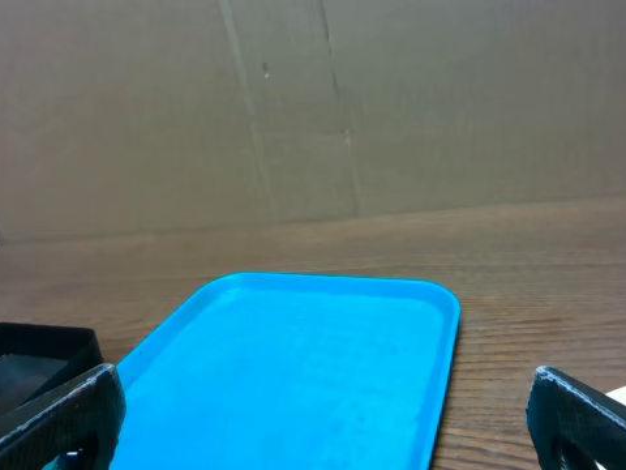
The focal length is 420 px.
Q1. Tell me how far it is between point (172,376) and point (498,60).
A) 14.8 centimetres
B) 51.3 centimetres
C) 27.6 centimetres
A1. B) 51.3 centimetres

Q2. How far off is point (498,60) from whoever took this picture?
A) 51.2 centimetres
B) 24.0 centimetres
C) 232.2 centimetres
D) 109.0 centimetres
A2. A) 51.2 centimetres

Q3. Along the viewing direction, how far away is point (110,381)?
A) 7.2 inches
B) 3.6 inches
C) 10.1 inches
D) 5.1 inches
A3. B) 3.6 inches

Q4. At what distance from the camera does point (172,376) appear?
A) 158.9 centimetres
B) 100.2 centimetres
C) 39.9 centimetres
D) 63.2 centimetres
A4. C) 39.9 centimetres

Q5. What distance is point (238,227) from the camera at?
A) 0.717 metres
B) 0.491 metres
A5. A) 0.717 metres

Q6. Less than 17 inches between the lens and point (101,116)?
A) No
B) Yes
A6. A) No

